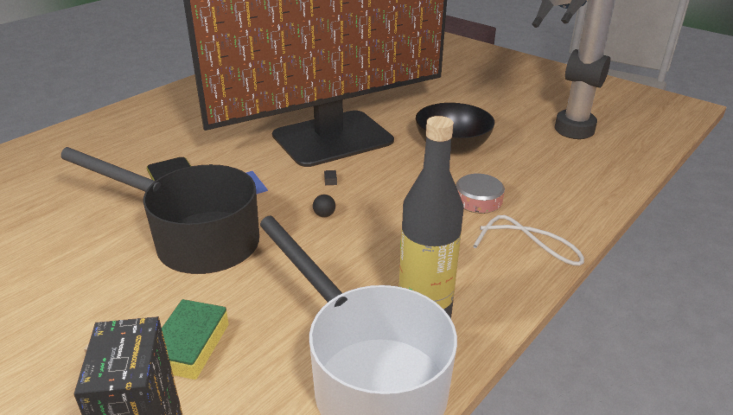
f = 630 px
The range from the camera to the point at (109,131) is 1.34 m.
Taking depth into account, the point at (168,169) and the point at (109,131) are 0.24 m apart.
Relative to the camera, the block @ (330,177) sits at a depth of 1.16 m.
The 3D distance between the bottle @ (432,222) and the block @ (330,177) comes to 0.44 m.
